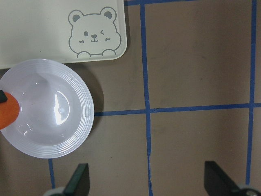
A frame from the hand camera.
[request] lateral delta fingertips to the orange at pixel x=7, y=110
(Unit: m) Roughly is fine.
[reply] 0.25 to the left
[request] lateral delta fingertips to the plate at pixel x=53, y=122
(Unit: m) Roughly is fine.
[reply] 0.20 to the left
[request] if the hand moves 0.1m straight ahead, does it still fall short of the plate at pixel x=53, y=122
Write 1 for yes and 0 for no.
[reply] 1
